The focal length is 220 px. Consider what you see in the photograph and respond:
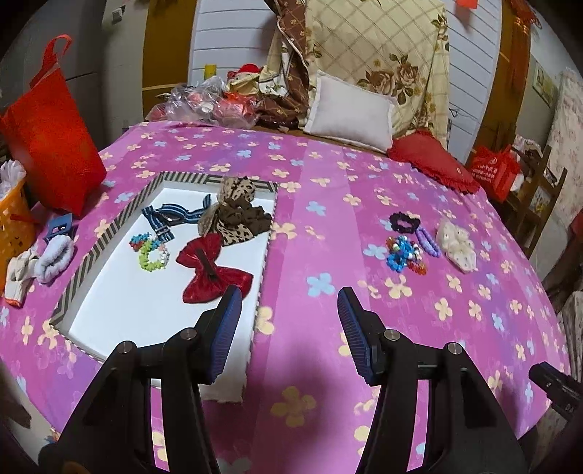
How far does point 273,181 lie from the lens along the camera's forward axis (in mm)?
448

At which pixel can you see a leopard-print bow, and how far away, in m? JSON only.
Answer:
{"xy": [235, 215], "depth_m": 0.310}

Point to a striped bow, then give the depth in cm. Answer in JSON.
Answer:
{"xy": [171, 217], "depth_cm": 30.4}

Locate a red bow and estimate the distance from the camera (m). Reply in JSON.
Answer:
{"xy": [211, 270], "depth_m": 0.244}

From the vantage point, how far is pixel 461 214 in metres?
0.516

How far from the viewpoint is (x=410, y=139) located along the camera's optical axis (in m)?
0.817

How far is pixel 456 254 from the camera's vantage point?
0.336 meters

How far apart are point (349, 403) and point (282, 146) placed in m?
0.619

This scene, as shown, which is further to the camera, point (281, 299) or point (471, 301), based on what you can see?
point (471, 301)

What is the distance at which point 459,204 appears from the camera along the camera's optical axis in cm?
56.8

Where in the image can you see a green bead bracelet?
(153, 255)

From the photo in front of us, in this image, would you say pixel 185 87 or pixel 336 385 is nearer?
pixel 336 385

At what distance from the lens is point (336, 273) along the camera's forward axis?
291 millimetres

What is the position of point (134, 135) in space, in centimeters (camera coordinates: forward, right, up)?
(53.1, -48.5, 32.4)

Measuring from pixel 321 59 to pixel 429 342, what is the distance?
115.0cm

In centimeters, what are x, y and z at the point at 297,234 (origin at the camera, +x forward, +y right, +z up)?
(33.6, 1.4, 0.5)

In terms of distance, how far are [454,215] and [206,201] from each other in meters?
0.620

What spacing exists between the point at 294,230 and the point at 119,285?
0.261m

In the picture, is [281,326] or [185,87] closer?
[281,326]

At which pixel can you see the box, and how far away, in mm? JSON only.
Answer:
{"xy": [109, 233], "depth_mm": 238}

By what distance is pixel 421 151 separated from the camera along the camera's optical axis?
29.17 inches

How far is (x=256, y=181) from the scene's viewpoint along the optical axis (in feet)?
1.212
